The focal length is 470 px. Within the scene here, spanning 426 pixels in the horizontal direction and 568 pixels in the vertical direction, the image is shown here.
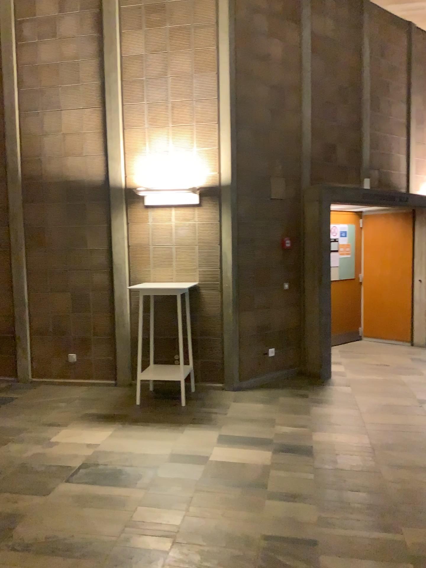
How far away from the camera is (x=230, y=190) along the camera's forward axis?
4.93 metres

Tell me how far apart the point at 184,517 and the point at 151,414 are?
169 centimetres

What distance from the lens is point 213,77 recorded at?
4902mm

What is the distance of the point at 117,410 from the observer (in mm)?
4449

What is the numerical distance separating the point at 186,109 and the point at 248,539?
404 centimetres

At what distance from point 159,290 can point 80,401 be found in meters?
1.36

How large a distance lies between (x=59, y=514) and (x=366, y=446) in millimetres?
2253

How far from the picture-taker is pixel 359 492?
295cm

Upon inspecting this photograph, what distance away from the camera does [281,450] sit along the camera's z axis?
3568 millimetres

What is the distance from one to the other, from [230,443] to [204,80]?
359cm

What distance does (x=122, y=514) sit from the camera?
8.98ft

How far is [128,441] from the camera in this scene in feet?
12.3

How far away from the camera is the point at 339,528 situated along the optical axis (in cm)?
259

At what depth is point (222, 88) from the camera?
192 inches

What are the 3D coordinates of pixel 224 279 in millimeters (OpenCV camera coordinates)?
(126, 19, 4953)

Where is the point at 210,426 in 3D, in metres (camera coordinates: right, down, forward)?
(-0.01, 1.28, 4.07)

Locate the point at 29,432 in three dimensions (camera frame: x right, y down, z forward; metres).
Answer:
(-1.54, 1.30, 3.95)
